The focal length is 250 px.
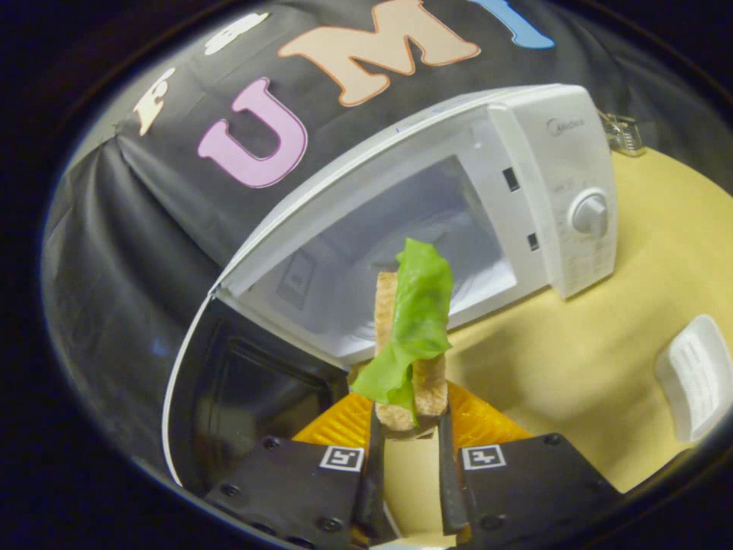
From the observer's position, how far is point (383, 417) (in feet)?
0.304

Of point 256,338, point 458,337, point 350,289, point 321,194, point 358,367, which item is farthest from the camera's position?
point 350,289

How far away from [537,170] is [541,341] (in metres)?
0.210

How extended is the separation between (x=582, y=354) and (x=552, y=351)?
37mm

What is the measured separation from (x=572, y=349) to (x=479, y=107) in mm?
275

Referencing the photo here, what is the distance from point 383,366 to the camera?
99 mm

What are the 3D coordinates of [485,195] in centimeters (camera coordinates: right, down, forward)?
(9.2, -7.3, 16.7)

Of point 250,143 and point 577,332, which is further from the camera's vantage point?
point 250,143

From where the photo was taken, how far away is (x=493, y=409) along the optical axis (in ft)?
0.281

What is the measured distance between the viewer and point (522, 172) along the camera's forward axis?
13.6 cm

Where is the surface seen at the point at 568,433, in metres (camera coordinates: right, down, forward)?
(0.184, 0.178, 0.120)

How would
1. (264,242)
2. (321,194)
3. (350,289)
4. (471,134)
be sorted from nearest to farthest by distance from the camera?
(471,134)
(321,194)
(264,242)
(350,289)

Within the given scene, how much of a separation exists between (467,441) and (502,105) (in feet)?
0.663

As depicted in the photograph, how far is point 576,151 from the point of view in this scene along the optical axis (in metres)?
0.098

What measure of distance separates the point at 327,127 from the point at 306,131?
0.050 metres

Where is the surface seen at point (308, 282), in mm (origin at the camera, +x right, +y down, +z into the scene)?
(-90, 12, 372)

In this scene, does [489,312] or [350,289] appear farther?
[350,289]

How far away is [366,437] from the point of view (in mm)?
78

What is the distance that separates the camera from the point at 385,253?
0.417 metres

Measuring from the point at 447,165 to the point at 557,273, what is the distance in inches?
6.69

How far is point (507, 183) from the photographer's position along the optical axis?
155 mm

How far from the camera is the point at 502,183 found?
0.511 feet

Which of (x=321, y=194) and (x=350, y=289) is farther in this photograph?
(x=350, y=289)
